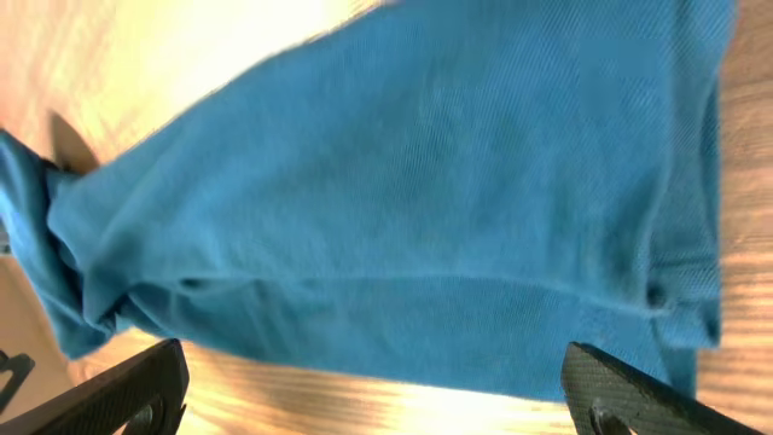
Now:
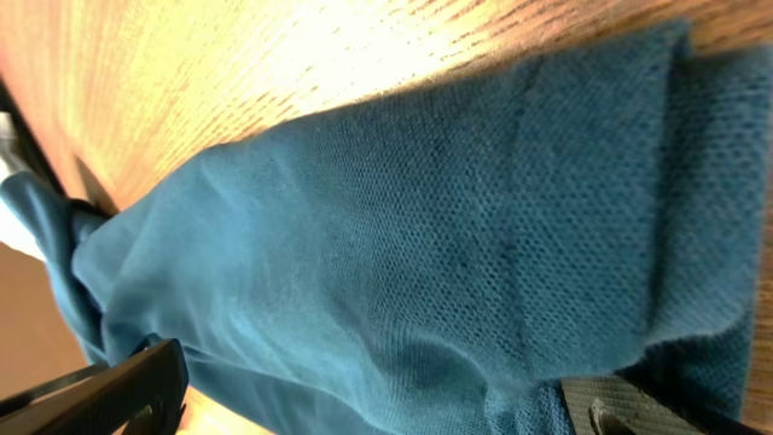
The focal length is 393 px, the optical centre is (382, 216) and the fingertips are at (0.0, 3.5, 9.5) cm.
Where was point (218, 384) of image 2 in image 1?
[213, 329]
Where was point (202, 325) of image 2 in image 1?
[220, 244]
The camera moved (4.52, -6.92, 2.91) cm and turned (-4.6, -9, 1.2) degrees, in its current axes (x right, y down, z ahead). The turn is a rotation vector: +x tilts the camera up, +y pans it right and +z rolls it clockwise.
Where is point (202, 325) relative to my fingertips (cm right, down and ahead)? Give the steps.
Same point in image 1: (220, 244)
Lens distortion: small
Corrected for the turn = (220, 244) rotated by (4.6, 9, -1.2) degrees = (289, 214)
Shift in y = 214 - 325 = -111 px
Pixels from centre = 214 - 216 = -2 px
Depth = (focal length * move down - pixels from centre * move ahead) / shift = (393 * (-6.92) - (-2) * 2.91) / (-111) = (-2719.56 - (-5.82)) / (-111) = -2713.74 / (-111) = 24.4 cm
Right of the camera = (x - centre x) * depth / focal length = (202 - 382) * 24.4 / 393 = -11.2 cm
Down from the camera = (y - centre y) * depth / focal length = (325 - 216) * 24.4 / 393 = 6.8 cm
From the fingertips = (right, down, depth) - fingertips = (-11.2, 6.8, 24.4) - (0.0, 3.5, 9.5) = (-11.2, 3.3, 14.9) cm
Would closing now pinch that exact spot? no
